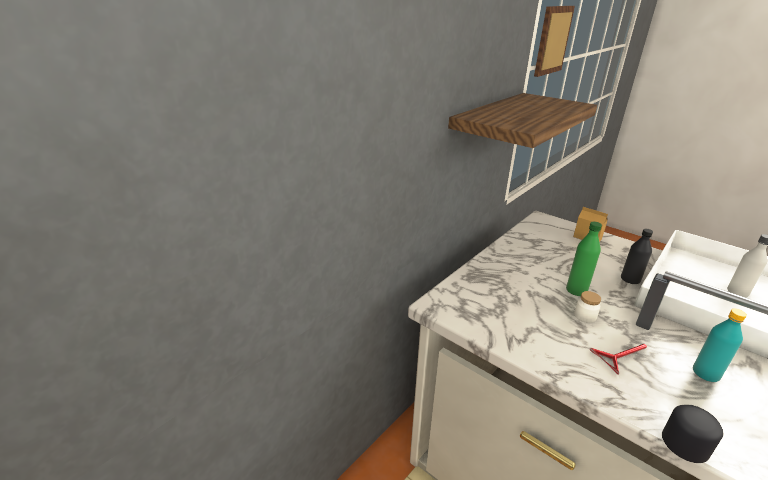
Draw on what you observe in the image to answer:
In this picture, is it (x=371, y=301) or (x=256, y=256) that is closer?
(x=256, y=256)

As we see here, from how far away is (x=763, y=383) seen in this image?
1.155 meters

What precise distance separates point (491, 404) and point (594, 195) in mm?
2715

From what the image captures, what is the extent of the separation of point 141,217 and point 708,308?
1.643 metres

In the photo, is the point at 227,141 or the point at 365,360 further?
the point at 365,360

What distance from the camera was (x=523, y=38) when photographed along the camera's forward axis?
1.708 meters

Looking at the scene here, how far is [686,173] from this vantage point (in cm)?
323.7

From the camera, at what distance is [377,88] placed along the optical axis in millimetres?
1177

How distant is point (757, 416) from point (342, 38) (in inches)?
53.32

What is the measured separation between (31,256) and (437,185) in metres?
1.192

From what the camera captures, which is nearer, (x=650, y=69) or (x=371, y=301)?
(x=371, y=301)

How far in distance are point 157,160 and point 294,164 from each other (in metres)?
0.321

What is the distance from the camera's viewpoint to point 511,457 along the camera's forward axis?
1.376 metres

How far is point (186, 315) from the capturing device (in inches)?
37.83

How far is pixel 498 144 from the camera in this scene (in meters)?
1.860

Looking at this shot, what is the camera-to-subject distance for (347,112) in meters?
1.122

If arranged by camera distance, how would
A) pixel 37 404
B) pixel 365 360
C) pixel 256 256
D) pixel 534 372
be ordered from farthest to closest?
pixel 365 360, pixel 534 372, pixel 256 256, pixel 37 404

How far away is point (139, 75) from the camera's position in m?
0.729

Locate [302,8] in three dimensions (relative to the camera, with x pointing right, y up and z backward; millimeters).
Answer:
(-172, 488, -920)

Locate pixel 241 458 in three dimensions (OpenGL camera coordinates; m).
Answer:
(-0.415, -0.636, -1.272)

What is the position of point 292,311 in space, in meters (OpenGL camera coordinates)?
(-0.256, -0.200, -1.222)

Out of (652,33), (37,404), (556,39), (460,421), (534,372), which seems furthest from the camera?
(652,33)

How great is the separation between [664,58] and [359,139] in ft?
9.671
